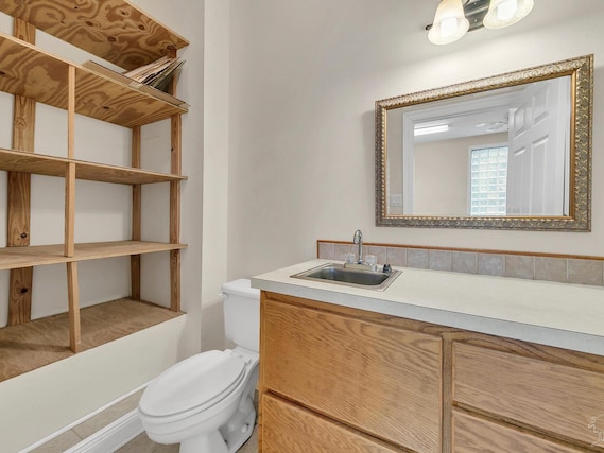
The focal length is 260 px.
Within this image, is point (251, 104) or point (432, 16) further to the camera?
point (251, 104)

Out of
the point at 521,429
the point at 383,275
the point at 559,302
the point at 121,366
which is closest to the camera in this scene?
the point at 521,429

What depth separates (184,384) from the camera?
1.18 metres

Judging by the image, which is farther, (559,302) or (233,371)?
(233,371)

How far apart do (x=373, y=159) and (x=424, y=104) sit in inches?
13.2

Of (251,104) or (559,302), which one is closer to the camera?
(559,302)

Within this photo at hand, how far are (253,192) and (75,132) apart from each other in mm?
1185

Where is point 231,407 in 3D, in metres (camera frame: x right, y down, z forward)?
(-0.30, 0.78, 1.15)

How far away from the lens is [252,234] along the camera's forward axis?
177cm

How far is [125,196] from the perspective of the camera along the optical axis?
2.04 m

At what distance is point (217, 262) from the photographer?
181 centimetres

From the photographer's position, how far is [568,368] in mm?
555

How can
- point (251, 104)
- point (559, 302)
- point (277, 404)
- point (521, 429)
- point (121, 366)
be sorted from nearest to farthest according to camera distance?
1. point (521, 429)
2. point (559, 302)
3. point (277, 404)
4. point (121, 366)
5. point (251, 104)

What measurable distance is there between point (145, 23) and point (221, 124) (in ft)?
2.16

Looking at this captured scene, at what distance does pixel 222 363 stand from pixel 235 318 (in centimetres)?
23

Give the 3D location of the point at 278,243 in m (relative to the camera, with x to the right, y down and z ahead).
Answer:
(-0.14, 0.11, 1.66)

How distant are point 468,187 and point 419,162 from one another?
0.24m

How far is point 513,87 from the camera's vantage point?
3.41ft

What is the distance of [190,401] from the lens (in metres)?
1.07

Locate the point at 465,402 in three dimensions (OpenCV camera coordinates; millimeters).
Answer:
(416, 448, 653)

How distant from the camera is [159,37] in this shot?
1.70m

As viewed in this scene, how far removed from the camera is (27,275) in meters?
1.55

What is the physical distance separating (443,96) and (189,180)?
60.1 inches
